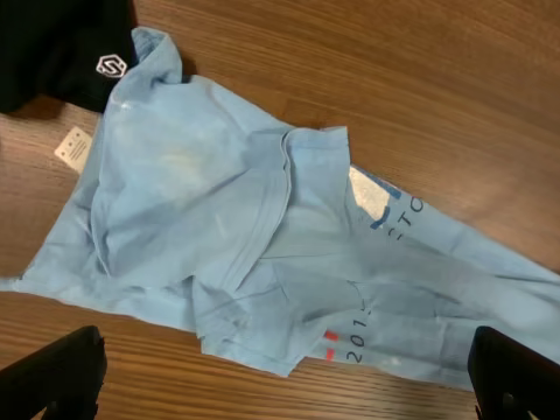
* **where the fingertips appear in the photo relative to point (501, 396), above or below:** above
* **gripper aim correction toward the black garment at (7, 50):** left: 170 millimeters and up: 60 millimeters
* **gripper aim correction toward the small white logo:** left: 122 millimeters and up: 47 millimeters
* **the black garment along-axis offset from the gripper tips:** 173 millimeters
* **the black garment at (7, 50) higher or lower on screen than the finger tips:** higher
